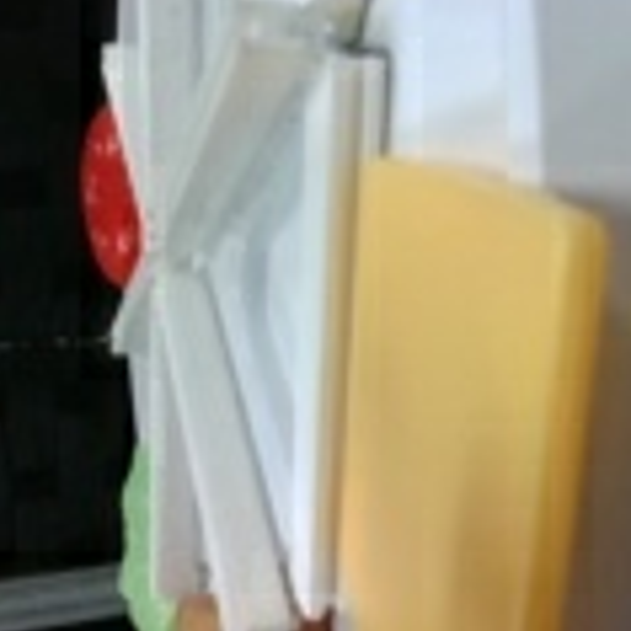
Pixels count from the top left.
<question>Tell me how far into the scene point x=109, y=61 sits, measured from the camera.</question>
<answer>24.2 cm</answer>
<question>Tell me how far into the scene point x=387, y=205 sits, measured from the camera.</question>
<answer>9.5 cm</answer>
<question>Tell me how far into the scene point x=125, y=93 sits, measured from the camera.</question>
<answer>22.8 cm</answer>
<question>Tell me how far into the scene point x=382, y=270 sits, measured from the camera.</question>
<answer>9.8 cm</answer>
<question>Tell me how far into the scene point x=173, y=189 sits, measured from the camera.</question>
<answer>15.2 cm</answer>
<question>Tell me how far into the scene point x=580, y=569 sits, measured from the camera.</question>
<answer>6.9 cm</answer>
